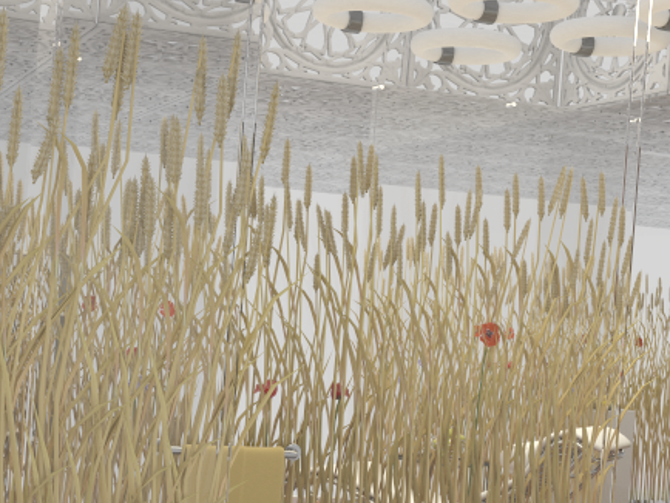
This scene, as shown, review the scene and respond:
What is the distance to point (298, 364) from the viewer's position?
380 centimetres

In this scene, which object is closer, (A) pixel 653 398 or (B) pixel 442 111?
(B) pixel 442 111

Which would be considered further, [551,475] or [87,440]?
[551,475]

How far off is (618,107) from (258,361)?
1.37 m

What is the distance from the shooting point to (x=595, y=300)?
4193 millimetres

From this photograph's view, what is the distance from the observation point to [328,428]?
3.84 meters

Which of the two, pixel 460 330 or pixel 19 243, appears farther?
pixel 460 330

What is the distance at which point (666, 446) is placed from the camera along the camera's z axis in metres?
10.4

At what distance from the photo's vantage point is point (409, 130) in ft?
13.0

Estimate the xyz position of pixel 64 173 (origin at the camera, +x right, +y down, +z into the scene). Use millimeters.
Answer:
(-456, -132, 2283)

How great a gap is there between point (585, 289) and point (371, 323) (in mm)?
708

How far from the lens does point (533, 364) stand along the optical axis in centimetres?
411

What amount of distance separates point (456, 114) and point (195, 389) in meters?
1.85

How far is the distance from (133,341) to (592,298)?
2.17 metres

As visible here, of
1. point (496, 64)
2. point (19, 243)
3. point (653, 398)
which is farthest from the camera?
point (653, 398)

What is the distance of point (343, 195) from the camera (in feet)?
12.7

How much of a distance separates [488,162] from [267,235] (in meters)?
1.67

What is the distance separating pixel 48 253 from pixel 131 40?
1.29ft

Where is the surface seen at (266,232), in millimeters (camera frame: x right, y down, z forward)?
(-125, -35, 2493)

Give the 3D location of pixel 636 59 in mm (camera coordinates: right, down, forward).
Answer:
(900, -574, 4263)

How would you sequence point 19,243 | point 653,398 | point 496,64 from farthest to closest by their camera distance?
point 653,398 → point 496,64 → point 19,243

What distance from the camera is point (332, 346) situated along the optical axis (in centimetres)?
384

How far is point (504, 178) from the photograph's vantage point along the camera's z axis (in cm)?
407
